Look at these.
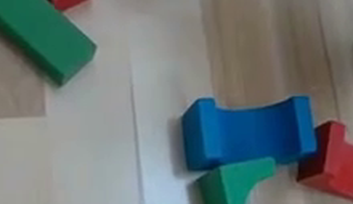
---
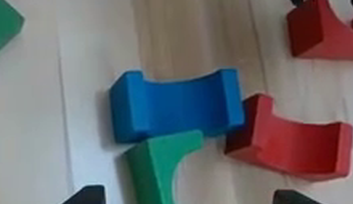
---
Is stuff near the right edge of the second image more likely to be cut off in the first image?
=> yes
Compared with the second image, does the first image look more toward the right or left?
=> left
